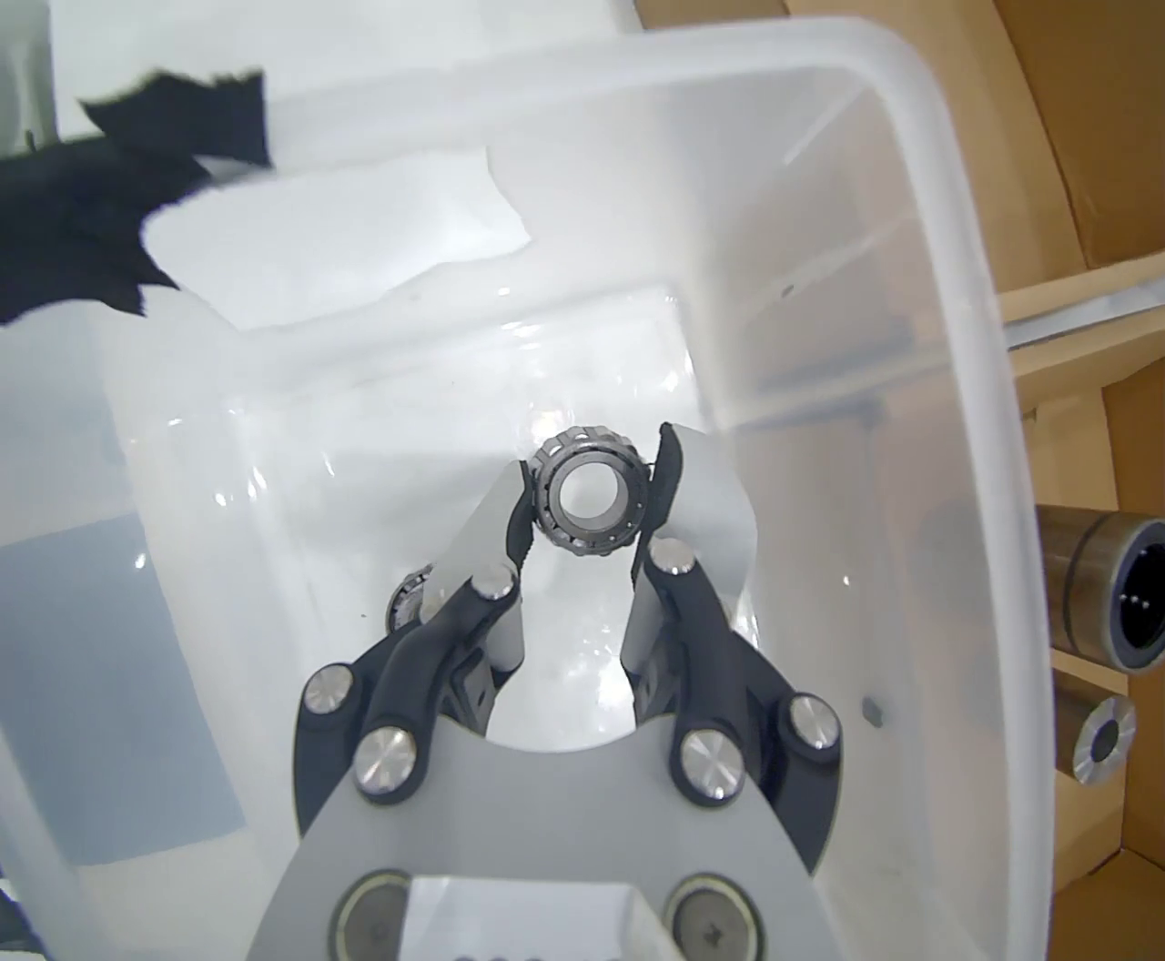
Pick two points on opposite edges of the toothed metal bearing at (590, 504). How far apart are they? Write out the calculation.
Real span: about 3.6 cm
Opposite edges: (587, 427), (593, 554)
Apparent span = sqrt((593 - 587)^2 + (554 - 427)^2) = 127 px
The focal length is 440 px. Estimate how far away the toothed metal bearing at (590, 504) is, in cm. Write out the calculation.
Distance = focal length * real span / apparent span = 440 * 3.6 / 127 = 12.5 cm
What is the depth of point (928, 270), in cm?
7.7
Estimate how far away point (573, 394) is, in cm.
16.3
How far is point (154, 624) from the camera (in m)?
0.147
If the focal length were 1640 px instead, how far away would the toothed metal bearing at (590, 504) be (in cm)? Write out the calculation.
Distance = focal length * real span / apparent span = 1640 * 3.6 / 127 = 46.5 cm
